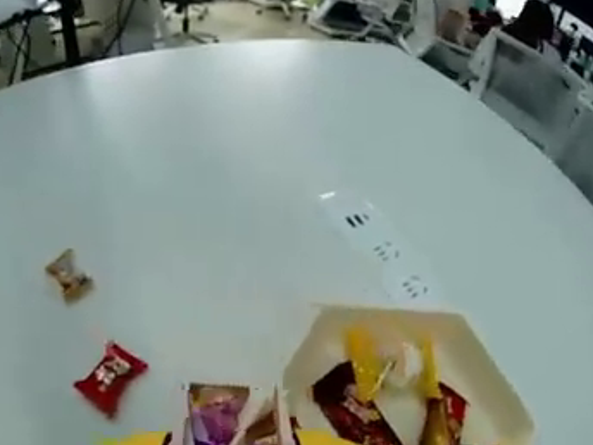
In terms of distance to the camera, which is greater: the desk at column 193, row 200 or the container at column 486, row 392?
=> the desk
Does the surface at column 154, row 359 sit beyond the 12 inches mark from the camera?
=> no
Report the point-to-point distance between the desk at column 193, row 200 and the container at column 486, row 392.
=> 11.6 inches
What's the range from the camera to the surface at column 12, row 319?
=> 7.8 inches
